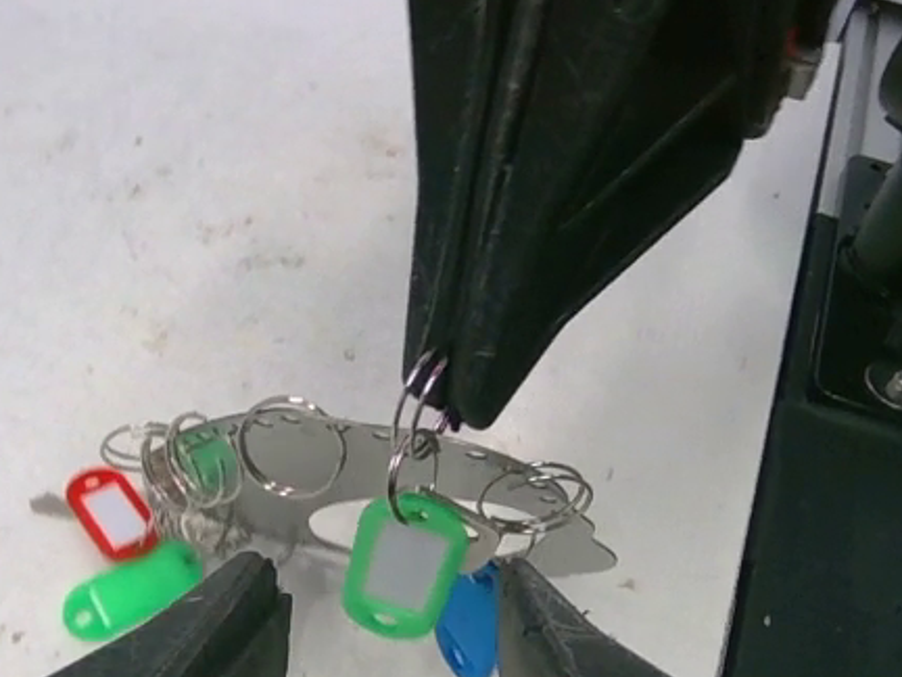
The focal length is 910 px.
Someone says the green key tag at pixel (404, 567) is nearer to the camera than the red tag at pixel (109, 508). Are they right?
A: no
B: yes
B
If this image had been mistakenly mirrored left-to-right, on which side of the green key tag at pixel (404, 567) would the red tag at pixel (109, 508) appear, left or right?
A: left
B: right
B
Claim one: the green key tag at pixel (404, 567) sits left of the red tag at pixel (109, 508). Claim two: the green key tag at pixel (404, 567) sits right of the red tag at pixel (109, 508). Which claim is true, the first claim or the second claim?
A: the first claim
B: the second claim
B
